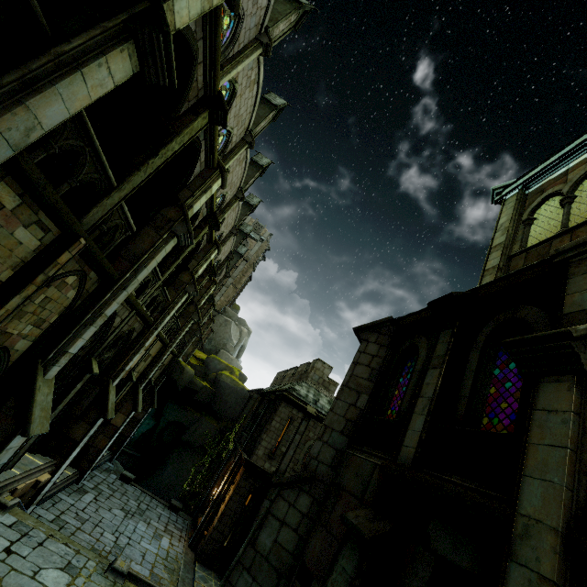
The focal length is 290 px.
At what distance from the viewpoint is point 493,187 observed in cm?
951

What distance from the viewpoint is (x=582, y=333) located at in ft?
9.46

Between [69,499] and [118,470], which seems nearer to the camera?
[69,499]

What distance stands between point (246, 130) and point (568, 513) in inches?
857

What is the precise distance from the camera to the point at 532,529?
2.50 meters

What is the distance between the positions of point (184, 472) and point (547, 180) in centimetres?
3006

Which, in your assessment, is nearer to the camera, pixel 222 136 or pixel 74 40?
pixel 74 40

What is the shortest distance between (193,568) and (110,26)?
21.3 m

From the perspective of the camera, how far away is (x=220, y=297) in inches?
1693

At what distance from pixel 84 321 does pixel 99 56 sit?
6627 millimetres

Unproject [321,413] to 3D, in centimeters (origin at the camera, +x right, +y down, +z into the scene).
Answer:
(184, 787, 1930)

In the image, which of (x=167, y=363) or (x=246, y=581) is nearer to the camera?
(x=246, y=581)

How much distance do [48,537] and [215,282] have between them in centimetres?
1562

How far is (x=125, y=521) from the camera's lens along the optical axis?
15656mm

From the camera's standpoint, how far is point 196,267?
15758 millimetres

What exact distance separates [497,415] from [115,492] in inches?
838

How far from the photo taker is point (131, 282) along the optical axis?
29.7ft

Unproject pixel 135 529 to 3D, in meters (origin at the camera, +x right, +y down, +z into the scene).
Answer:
(-8.34, 12.45, 15.47)

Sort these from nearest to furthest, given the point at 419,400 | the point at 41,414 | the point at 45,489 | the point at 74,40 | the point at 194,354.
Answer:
the point at 74,40
the point at 419,400
the point at 41,414
the point at 45,489
the point at 194,354

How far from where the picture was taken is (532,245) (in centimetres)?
695

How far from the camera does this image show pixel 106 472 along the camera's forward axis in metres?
19.8

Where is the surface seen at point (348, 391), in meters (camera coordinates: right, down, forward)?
(1.39, 2.45, 7.36)

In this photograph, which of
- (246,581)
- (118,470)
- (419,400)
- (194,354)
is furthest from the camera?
(194,354)
